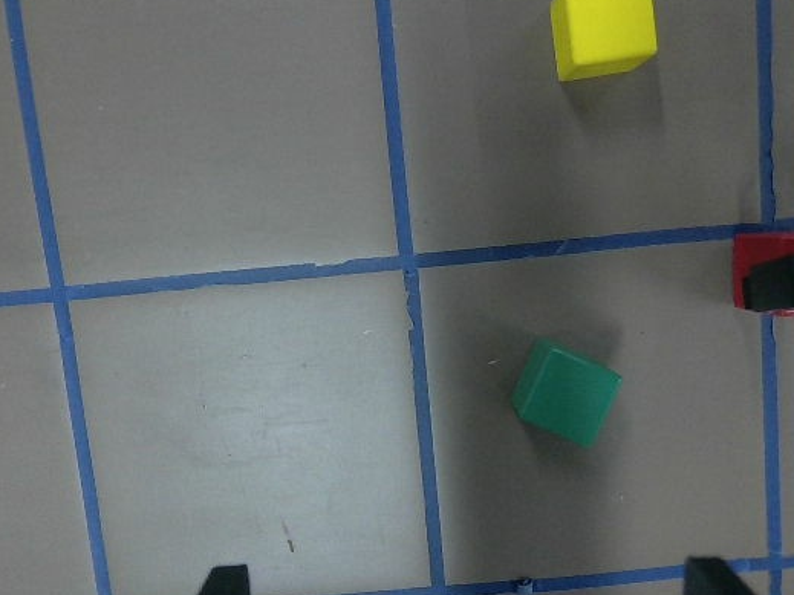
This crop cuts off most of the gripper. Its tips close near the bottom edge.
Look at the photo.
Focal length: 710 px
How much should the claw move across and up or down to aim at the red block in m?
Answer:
0.22 m to the right, 0.07 m up
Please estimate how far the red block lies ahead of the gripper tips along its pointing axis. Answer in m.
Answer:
~0.31 m
